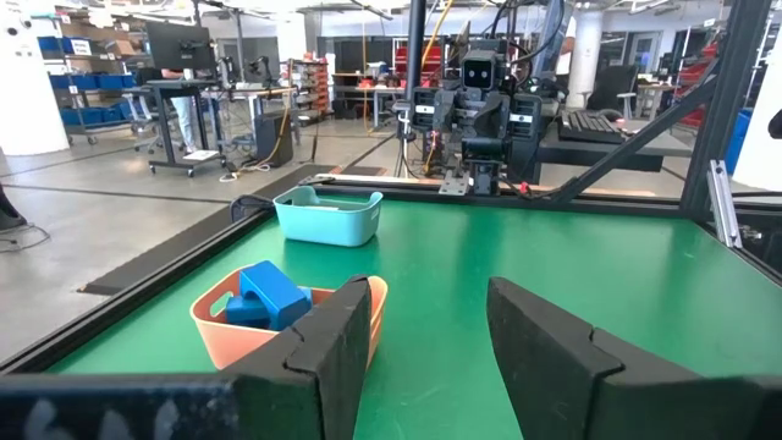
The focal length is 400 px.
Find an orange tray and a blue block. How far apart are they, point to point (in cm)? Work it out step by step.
Orange tray: pixel (232, 341), depth ≈ 31.1 cm
Blue block: pixel (246, 309), depth ≈ 33.7 cm
Difference in the image plane ≈ 2.0 cm
Depth difference = 33.7 - 31.1 = 2.6 cm
Total distance = sqrt(difference in the image plane^2 + depth difference^2) = sqrt(2.0^2 + 2.6^2) = 3.3 cm
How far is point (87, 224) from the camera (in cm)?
274.5
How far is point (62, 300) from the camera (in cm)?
193.5
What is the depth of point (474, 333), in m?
0.343
